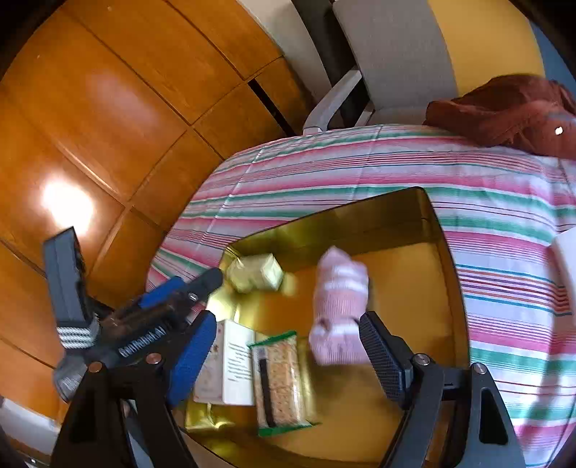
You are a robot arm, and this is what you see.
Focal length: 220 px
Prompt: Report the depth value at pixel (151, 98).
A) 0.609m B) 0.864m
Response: A

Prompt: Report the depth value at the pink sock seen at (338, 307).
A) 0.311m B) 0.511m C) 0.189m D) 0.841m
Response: C

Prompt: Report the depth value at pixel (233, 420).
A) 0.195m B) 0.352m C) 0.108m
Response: A

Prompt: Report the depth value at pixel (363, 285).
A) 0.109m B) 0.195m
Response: B

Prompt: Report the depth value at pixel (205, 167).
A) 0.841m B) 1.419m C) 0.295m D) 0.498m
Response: A

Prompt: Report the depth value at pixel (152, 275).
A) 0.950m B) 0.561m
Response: B

